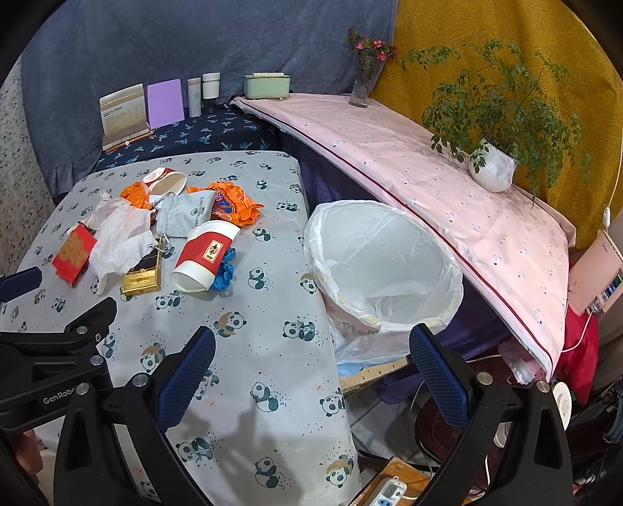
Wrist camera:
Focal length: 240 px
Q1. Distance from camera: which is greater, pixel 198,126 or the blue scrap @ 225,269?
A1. Of the pair pixel 198,126 and the blue scrap @ 225,269, the one farther out is pixel 198,126.

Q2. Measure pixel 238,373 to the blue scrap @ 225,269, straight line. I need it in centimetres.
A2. The distance of pixel 238,373 from the blue scrap @ 225,269 is about 12.4 centimeters.

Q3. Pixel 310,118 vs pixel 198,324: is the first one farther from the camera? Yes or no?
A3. Yes

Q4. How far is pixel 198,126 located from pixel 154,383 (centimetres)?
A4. The distance of pixel 198,126 from pixel 154,383 is about 98.7 centimeters.

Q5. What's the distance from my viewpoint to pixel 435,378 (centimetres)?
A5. Judging by eye, pixel 435,378 is 7.9 centimeters from the camera.

